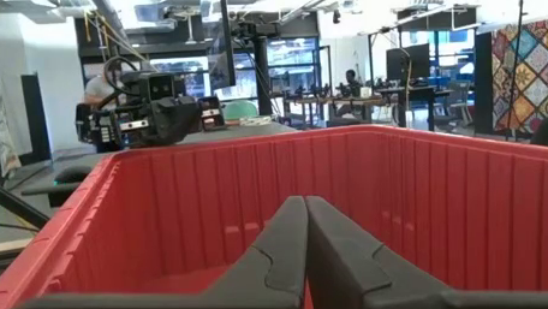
Is pixel 367,131 nearer the camera than pixel 445,138, or is it the reverse?

Pixel 445,138.

how far apart pixel 445,138 and pixel 367,131
I need it in cm.

Roughly 15.9 centimeters.

Does pixel 85,220 appear closer to the camera than pixel 447,259 in this picture? Return a boolean.

True

When you look at this photo, can you tell me which of the two, pixel 180,110 or pixel 353,212, is positioned farther away from the camera that took it?

Pixel 353,212.

